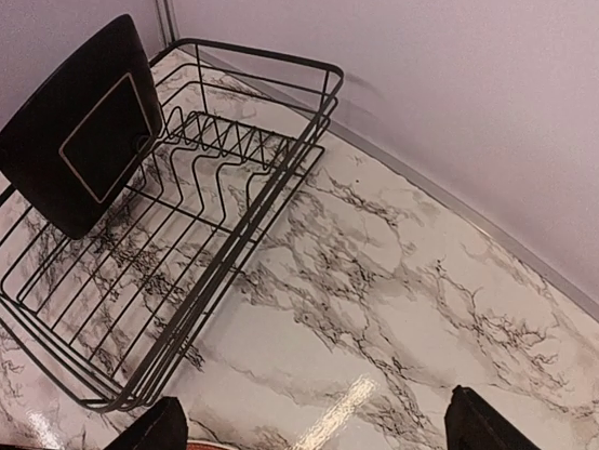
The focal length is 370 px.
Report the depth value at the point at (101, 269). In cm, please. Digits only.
37.5
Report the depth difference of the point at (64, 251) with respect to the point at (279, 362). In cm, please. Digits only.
7.1
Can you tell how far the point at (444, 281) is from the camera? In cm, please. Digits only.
36.5
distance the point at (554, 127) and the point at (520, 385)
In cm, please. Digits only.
25.4
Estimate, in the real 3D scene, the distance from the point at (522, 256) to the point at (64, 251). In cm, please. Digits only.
54.6
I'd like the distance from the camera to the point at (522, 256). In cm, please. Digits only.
38.1
